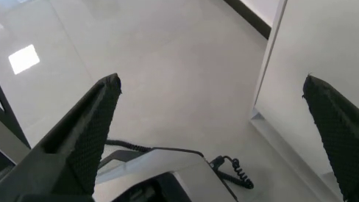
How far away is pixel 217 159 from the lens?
544mm

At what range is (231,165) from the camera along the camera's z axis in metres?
0.545

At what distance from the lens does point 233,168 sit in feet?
1.759

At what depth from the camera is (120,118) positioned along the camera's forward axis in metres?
0.643

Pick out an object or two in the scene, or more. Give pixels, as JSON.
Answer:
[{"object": "floor", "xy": [161, 42]}]
